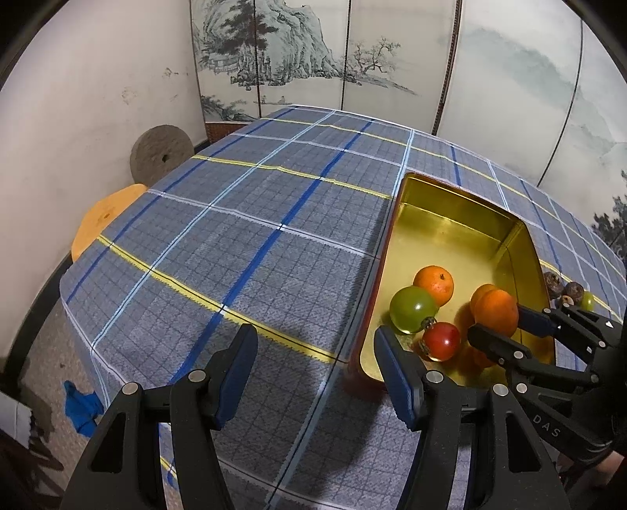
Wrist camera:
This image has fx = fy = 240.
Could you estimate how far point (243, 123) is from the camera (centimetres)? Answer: That's 126.9 centimetres.
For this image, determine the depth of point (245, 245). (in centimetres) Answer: I'd say 23.6 centimetres.
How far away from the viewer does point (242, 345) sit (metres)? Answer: The camera is 0.094 metres from point (242, 345).
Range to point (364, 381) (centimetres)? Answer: Roughly 11.9 centimetres from the viewpoint.
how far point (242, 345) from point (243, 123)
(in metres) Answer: 1.547 metres
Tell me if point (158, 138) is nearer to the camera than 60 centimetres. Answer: Nope.
